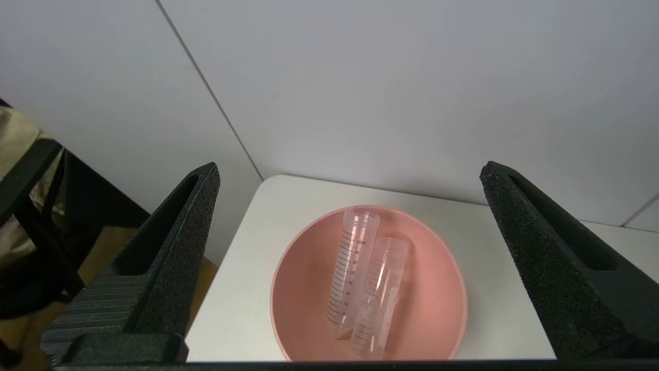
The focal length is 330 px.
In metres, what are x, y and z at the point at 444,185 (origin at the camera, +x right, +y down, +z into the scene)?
(0.125, 0.003, 0.349)

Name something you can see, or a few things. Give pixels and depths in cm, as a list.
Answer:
- pink bowl (288,288): 28.5 cm

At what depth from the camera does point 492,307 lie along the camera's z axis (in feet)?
0.984

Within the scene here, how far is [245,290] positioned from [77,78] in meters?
0.306

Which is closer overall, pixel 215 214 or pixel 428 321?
pixel 428 321

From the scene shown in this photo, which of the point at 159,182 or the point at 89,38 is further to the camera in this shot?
the point at 159,182

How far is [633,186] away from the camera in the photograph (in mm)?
272

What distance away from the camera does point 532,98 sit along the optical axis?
0.762 ft

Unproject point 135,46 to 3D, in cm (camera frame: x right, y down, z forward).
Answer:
(-17.7, -12.7, 30.6)

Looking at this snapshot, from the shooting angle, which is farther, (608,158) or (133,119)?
(133,119)

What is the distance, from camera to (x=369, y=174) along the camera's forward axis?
1.224 feet

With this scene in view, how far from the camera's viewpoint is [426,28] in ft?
0.701

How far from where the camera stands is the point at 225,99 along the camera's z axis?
0.336 m

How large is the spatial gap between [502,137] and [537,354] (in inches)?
7.19

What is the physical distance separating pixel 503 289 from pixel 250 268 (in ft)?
0.841

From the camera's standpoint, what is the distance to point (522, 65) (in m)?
0.215

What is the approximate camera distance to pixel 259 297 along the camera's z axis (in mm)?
350

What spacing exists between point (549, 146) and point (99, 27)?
1.314 ft
